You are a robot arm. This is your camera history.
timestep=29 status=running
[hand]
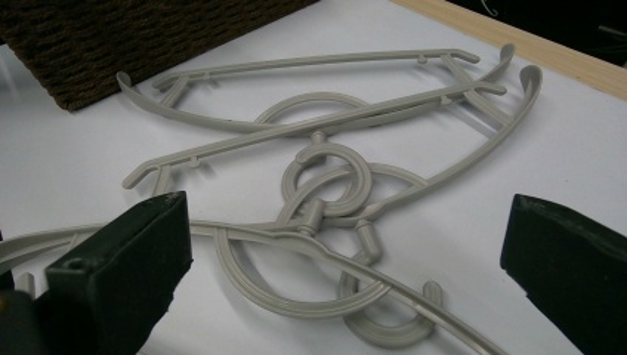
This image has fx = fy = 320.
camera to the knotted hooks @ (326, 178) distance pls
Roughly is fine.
267 mm
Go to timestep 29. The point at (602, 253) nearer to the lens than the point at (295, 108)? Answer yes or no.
yes
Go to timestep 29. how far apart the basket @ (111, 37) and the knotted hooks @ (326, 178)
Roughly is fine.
260 mm
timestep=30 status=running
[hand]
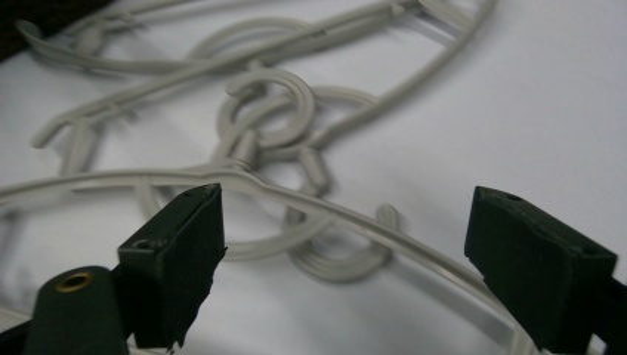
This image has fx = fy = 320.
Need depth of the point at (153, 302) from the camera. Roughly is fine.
63 mm
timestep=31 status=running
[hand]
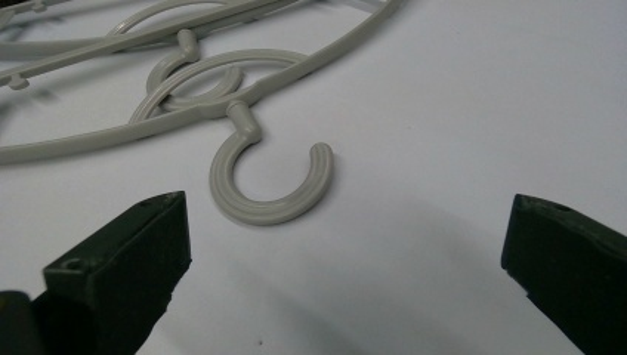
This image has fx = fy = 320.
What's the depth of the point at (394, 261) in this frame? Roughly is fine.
138 mm
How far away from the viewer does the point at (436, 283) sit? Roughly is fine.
131 mm
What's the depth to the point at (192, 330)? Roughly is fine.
126 mm
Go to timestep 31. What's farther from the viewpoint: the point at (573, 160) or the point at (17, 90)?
the point at (17, 90)
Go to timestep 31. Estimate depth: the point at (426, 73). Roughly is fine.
215 mm
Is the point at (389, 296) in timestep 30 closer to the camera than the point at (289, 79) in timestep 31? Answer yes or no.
yes
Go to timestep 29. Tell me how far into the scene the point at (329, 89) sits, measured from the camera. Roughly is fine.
341 mm
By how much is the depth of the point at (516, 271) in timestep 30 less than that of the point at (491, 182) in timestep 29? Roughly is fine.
184 mm
